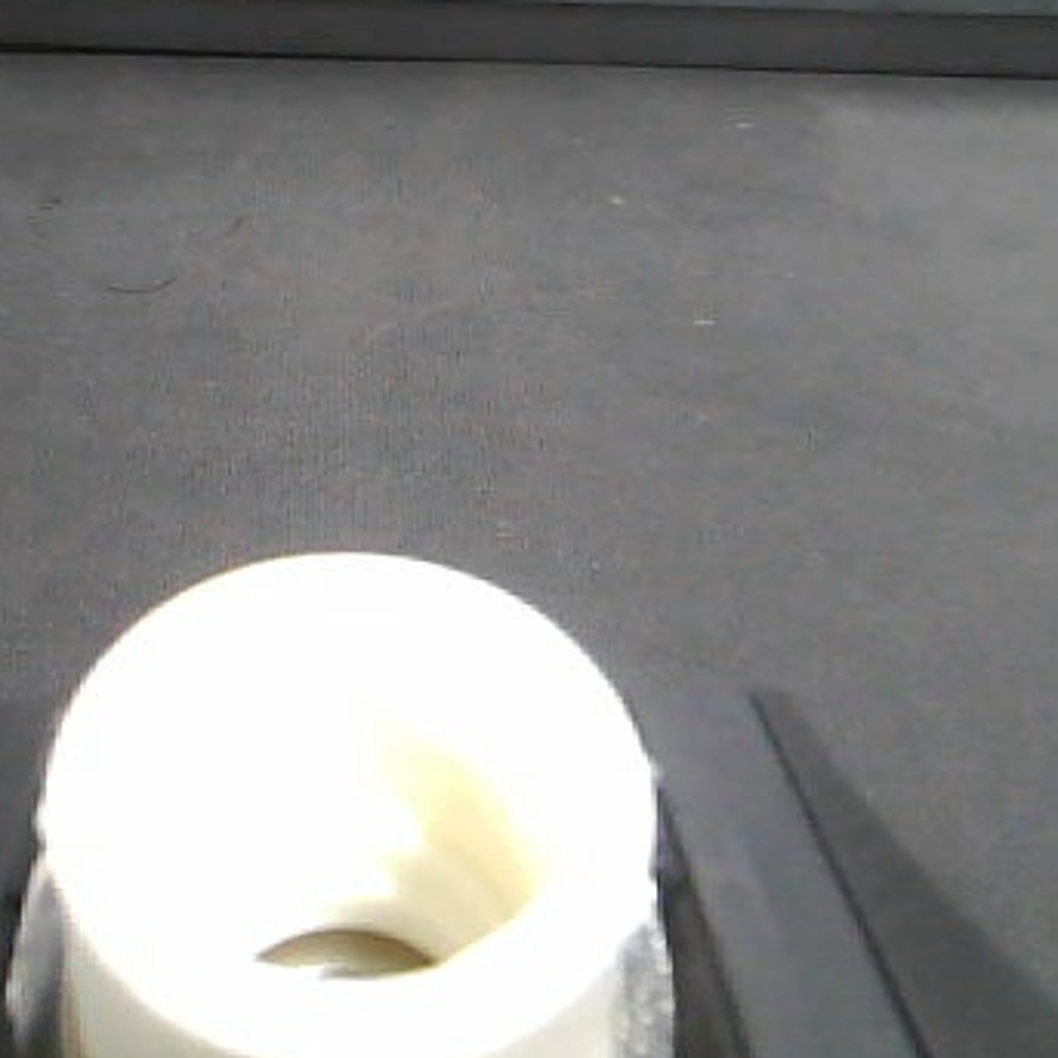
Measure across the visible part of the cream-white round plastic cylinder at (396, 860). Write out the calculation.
Real span ≈ 3.5 cm
Edge pixels: (44, 860), (652, 860)
Span in pixels = 652 - 44 = 608 px
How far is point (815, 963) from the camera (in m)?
0.081
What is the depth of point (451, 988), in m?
0.078
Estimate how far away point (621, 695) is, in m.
0.501
